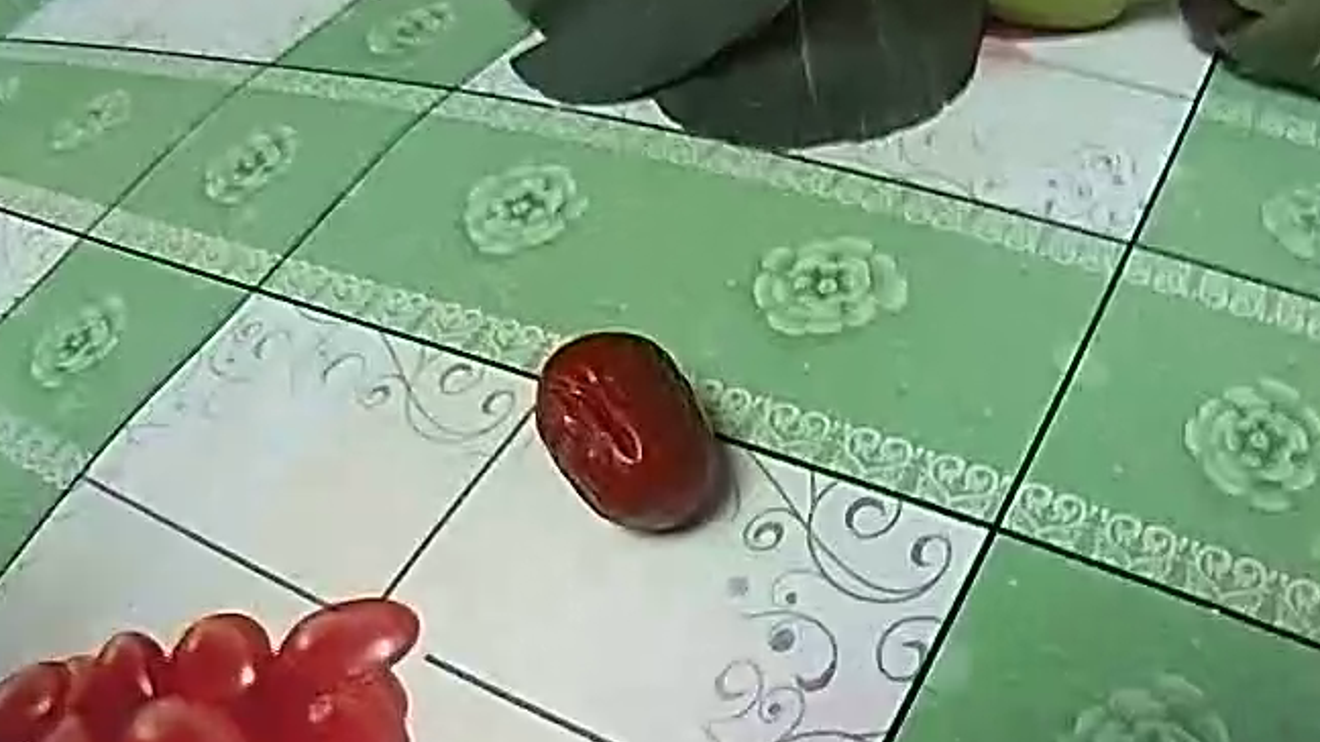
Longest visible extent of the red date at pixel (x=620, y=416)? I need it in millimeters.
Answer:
28 mm
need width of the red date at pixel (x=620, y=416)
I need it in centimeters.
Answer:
2 cm
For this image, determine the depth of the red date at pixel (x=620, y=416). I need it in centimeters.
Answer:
16 cm
